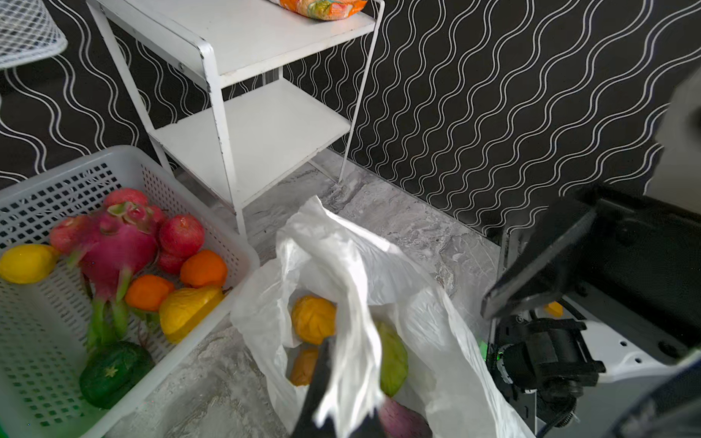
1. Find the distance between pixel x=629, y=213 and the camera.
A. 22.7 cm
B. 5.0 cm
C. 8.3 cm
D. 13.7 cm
D
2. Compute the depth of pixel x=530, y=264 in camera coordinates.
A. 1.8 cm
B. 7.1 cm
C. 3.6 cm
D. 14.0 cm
D
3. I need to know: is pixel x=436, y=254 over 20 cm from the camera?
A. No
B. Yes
B
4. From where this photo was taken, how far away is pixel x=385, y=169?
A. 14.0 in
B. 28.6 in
B
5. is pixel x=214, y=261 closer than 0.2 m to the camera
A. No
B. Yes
A
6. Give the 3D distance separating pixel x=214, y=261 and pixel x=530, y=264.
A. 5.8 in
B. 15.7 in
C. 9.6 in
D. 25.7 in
B
